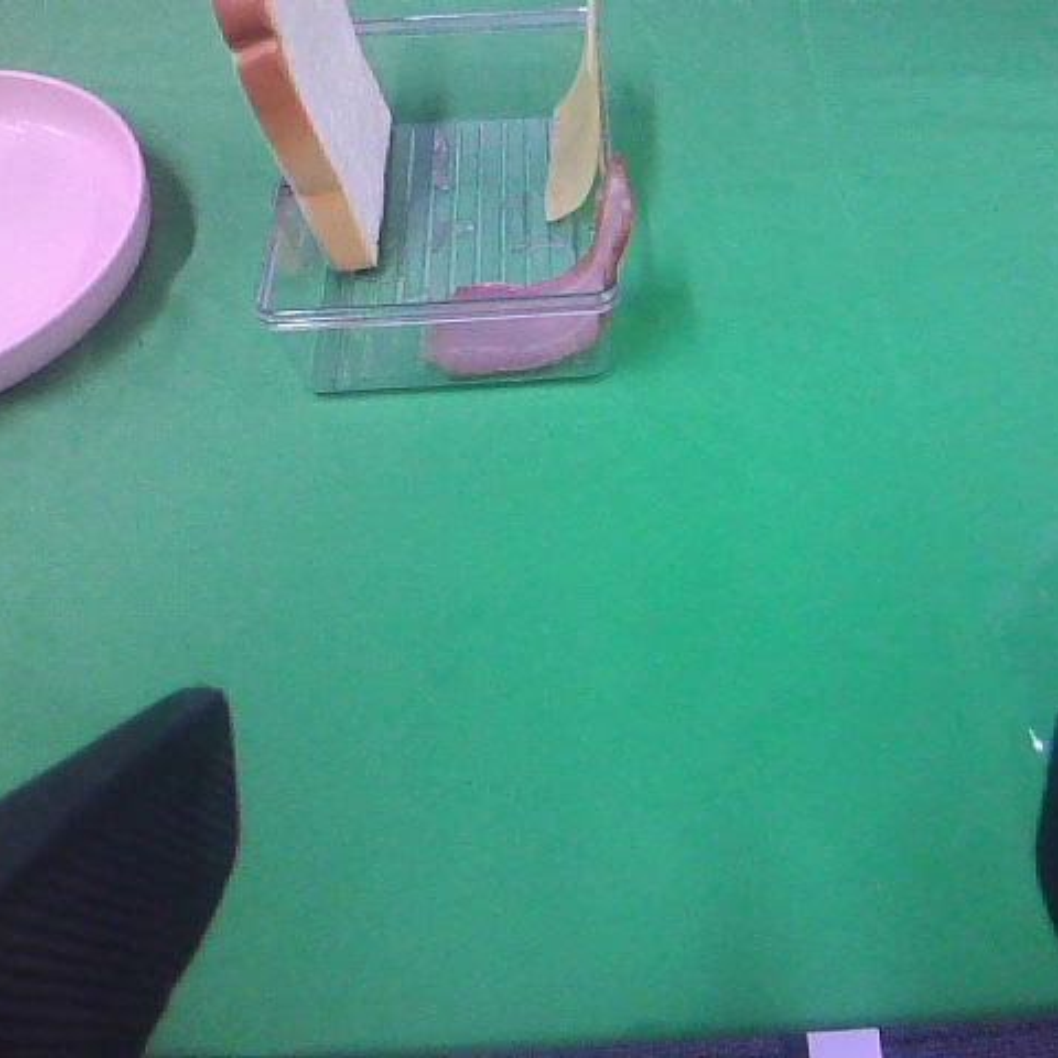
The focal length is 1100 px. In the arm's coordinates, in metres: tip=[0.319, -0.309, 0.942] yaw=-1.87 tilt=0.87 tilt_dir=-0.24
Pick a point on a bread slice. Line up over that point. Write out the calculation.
Bread slice: pixel (303, 67)
Going straight down, the gripper lands at: (682, 976)
Offset right in the picture ≈ -0.134 m
Offset up in the picture ≈ 0.307 m
Picture right, in the arm's axes = (cos(yaw), sin(yaw)) = (cos(-1.87), sin(-1.87)) = (-0.295, -0.956)
Picture up, in the arm's axes = (-sin(yaw), cos(yaw)) = (0.956, -0.295)
Move = offset right · picture right + offset up · picture up = -0.134 · (-0.295, -0.956) + 0.307 · (0.956, -0.295) = (0.333, 0.038) m
Target = tip + move = (0.319, -0.309) + (0.333, 0.038) = (0.652, -0.271) m
Distance to move = √(0.333² + 0.038²) = 0.335 m
Lined up already (within 0.02 m)? 0.335 ≥ 0.02, so no
